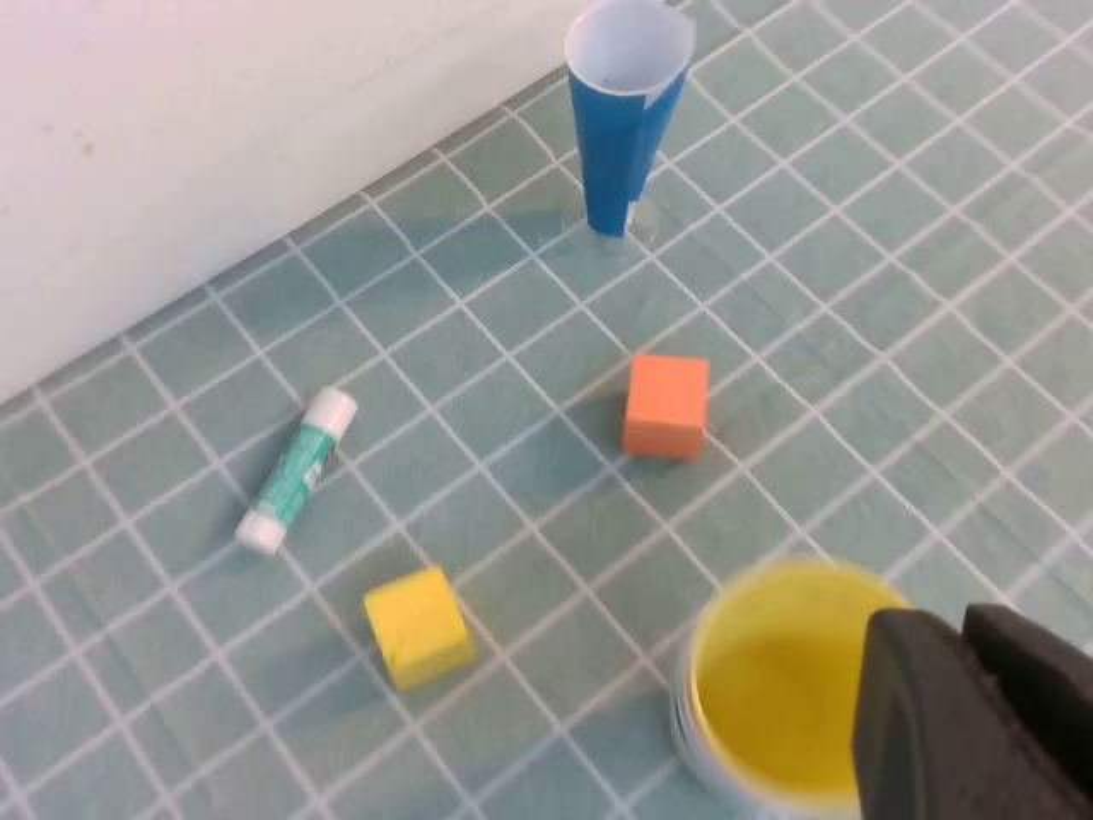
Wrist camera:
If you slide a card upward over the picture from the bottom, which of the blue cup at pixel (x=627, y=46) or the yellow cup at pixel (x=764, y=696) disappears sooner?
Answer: the yellow cup
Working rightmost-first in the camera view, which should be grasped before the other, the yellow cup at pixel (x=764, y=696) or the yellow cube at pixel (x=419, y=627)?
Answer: the yellow cup
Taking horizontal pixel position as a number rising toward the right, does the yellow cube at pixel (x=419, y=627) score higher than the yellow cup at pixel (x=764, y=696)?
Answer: no
